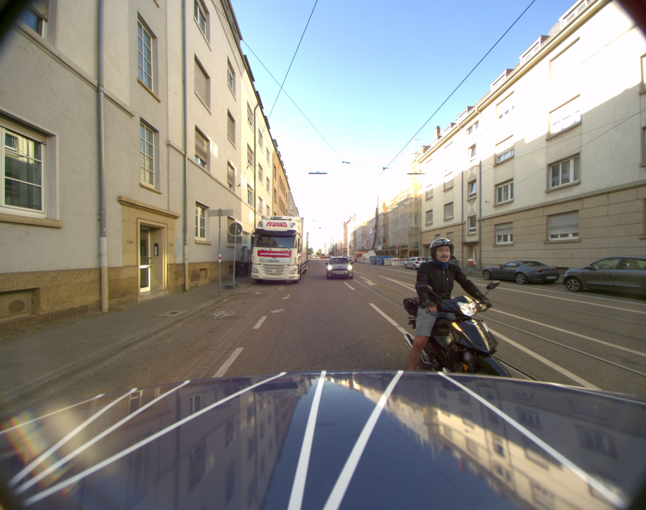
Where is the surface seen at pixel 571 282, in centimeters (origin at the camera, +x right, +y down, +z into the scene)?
(1057, 107, 970)

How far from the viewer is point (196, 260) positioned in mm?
10083

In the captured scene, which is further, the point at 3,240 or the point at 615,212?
the point at 615,212

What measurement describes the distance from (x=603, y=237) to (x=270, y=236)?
16920 millimetres

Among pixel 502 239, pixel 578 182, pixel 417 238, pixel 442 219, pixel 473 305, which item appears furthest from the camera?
pixel 417 238

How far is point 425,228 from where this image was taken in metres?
30.0

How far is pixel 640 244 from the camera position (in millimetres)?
10239

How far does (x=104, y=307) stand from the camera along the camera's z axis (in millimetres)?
5554

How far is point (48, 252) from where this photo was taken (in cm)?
450

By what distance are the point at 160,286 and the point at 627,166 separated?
819 inches

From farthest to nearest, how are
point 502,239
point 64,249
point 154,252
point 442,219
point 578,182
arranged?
point 442,219, point 502,239, point 578,182, point 154,252, point 64,249

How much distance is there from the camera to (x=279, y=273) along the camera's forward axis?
452 inches

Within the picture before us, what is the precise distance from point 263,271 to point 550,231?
1773 centimetres

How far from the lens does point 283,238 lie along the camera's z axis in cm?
1168

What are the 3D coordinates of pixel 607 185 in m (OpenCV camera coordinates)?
(14.27, -3.64, 11.42)

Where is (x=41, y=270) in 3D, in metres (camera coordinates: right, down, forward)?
(-5.48, 0.24, 4.40)

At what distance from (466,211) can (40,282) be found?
87.2 feet

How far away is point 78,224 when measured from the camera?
5060 mm

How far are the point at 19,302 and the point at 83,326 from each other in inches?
43.5

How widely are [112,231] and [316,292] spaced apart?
7117 millimetres

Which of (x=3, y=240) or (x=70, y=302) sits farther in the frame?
(x=70, y=302)

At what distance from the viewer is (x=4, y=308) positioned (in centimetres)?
395

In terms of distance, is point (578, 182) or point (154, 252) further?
point (578, 182)
